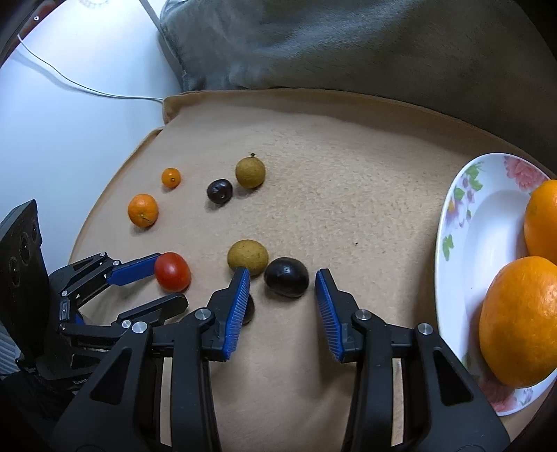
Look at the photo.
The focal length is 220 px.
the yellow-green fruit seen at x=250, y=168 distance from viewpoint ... 170 millimetres.
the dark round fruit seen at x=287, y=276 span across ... 26 millimetres.
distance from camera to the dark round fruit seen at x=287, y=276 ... 118 millimetres.
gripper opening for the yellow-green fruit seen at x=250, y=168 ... 25 millimetres.
